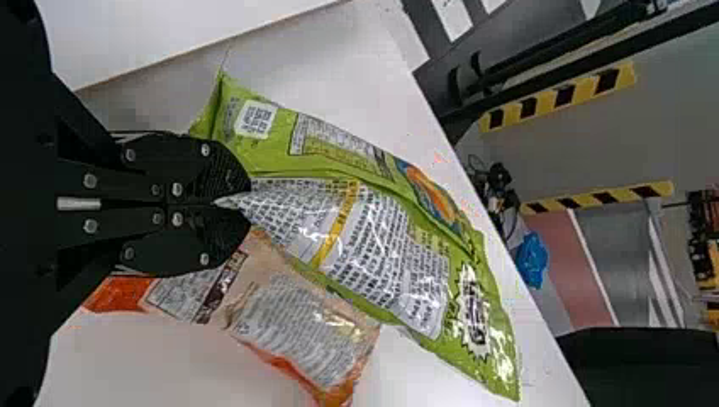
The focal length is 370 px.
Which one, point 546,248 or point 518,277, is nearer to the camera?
point 518,277

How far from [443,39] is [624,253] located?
144.63 inches

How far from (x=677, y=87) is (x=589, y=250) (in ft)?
6.803

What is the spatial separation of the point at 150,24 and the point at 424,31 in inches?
77.36

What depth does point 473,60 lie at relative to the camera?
7.750ft

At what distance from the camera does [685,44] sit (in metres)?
1.587

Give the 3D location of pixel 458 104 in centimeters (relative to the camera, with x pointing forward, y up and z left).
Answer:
(210.7, 56.0, -53.5)

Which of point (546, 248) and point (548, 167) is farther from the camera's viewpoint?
point (546, 248)

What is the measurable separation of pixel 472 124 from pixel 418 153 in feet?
5.951

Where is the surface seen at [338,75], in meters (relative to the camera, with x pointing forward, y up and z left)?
(0.393, 0.135, 0.029)

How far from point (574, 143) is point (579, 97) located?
252 millimetres

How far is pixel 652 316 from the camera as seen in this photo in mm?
4761

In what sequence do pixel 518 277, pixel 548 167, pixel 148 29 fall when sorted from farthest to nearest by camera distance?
pixel 548 167, pixel 518 277, pixel 148 29

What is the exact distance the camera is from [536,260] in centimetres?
228.7

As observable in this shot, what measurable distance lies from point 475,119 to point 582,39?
2.174ft

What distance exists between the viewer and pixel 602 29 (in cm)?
166.2

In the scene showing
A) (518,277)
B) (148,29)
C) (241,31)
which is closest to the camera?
(148,29)

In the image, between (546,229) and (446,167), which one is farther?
(546,229)

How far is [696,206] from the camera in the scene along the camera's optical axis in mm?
6620

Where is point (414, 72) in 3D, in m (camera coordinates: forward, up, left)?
(1.845, 0.652, -0.247)

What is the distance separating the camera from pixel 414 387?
0.422 metres

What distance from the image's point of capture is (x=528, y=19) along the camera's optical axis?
332.9cm

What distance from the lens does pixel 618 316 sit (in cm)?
363.8
